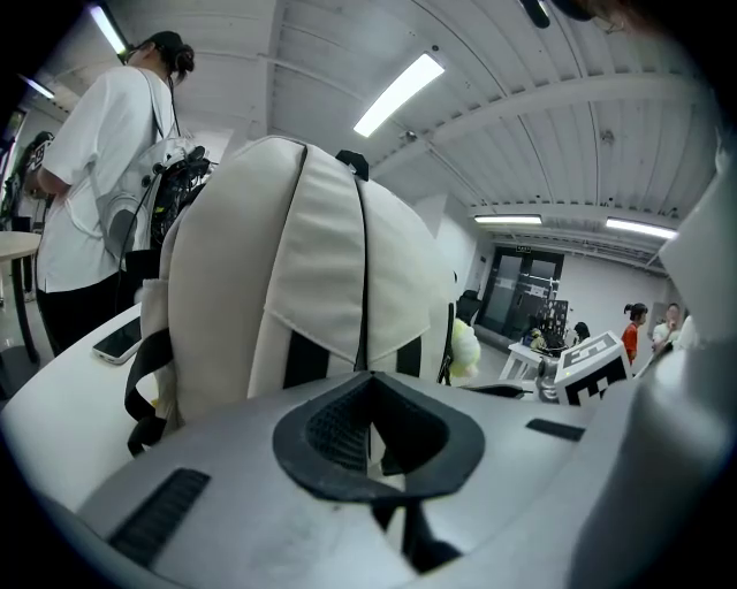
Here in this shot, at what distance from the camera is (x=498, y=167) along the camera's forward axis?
181.9cm

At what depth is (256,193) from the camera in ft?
0.357

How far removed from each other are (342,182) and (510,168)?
117.41 inches

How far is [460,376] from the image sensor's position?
24.5cm

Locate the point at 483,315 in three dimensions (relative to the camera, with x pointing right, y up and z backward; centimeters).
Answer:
(320.4, -72.1, -439.2)

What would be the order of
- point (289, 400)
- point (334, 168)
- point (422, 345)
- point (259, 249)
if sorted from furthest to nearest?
point (334, 168), point (422, 345), point (259, 249), point (289, 400)

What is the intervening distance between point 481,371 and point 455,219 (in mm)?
2894

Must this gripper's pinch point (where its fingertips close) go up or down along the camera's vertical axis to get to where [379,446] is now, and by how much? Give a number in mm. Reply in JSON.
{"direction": "down", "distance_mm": 100}

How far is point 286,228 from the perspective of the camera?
0.350 ft

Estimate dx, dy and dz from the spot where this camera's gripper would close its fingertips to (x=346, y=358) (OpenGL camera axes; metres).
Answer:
(-0.024, 0.007, -0.003)

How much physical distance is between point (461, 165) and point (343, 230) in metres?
3.046

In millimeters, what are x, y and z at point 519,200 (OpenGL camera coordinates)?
(2667, 1596, -2315)

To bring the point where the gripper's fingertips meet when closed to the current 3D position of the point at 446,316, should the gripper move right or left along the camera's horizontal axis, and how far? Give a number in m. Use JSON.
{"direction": "right", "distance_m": 0.086}

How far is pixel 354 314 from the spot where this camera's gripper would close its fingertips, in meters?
0.042

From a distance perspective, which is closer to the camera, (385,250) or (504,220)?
(385,250)

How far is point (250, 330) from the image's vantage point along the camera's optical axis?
0.300ft

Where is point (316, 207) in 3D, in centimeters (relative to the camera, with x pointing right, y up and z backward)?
(-4.2, 6.5, -12.5)

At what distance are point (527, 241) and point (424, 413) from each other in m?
5.179

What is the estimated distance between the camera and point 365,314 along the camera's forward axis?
0.430 feet

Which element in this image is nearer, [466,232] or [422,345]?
[422,345]

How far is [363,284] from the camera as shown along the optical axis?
0.432 ft

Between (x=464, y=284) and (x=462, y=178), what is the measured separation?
232.5cm

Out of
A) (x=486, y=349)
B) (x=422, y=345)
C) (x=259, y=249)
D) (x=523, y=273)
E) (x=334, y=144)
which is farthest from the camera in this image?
(x=523, y=273)

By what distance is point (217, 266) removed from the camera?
0.089 m

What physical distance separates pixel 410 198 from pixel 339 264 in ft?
13.929

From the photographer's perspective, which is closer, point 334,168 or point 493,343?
point 334,168

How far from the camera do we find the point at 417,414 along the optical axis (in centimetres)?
6.7
